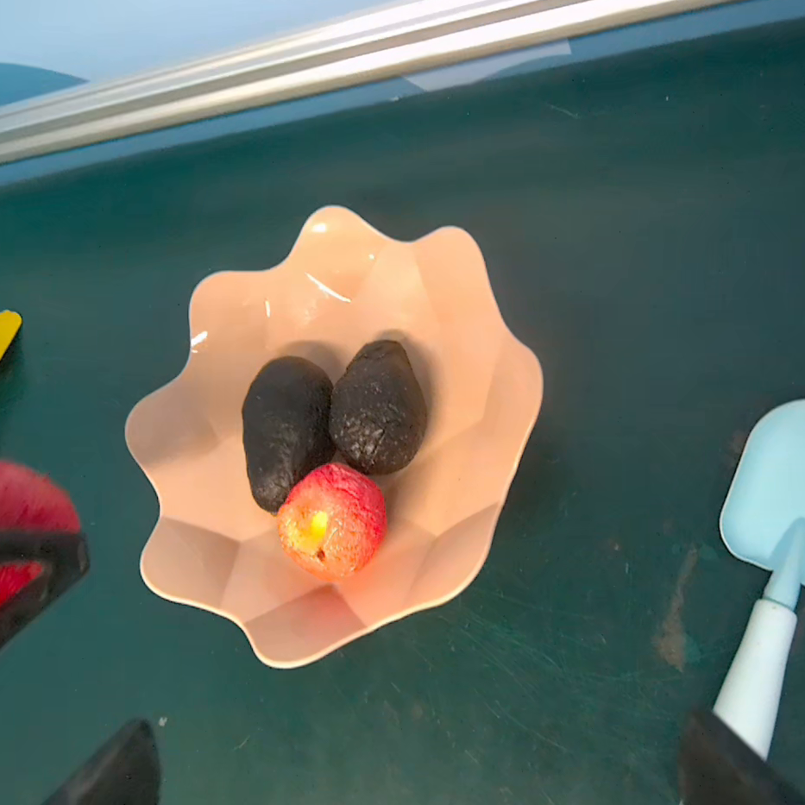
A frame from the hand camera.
Quick question, how long is the avocado at column 380, row 415 (inches)? Digits only. Answer: 3.1
Quick check: the avocado at column 380, row 415 wider than 4 inches? Write 1 for yes and 0 for no. Answer: 0
